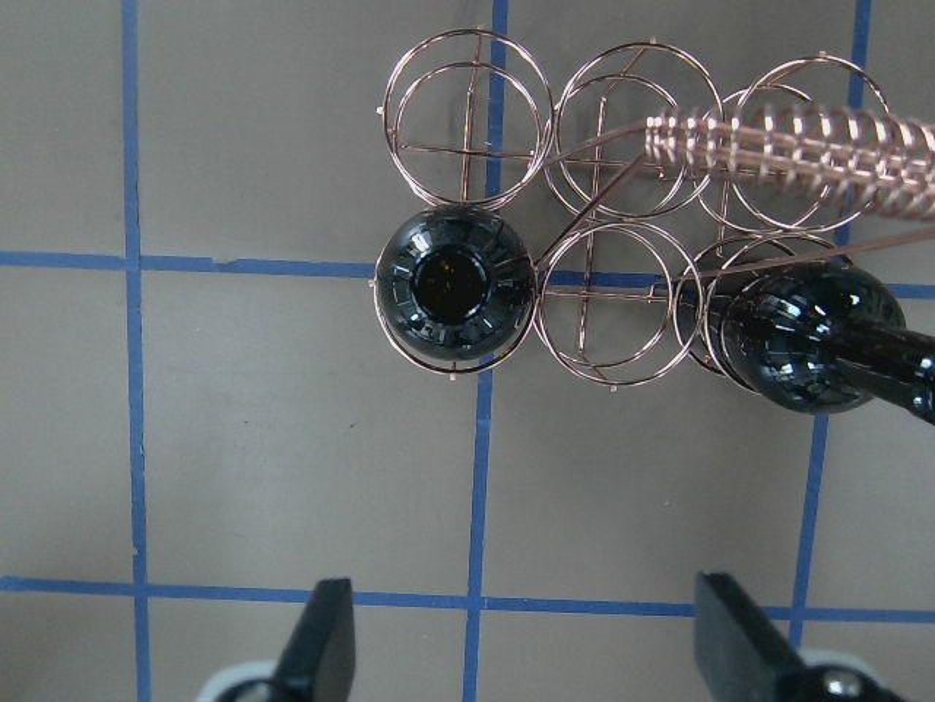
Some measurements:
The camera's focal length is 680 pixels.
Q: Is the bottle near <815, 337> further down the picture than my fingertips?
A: no
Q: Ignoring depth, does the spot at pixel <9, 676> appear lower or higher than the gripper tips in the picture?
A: lower
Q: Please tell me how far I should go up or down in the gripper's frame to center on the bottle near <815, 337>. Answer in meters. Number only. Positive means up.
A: 0.053
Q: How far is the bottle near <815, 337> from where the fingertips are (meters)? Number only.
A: 0.195
